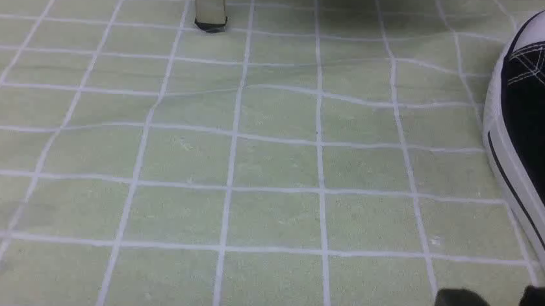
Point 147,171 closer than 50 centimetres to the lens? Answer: Yes
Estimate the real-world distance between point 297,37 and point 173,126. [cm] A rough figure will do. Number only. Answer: 12
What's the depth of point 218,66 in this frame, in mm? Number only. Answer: 358
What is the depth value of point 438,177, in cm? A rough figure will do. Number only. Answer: 29
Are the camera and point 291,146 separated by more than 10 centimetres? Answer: Yes
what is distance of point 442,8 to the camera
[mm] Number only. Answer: 434
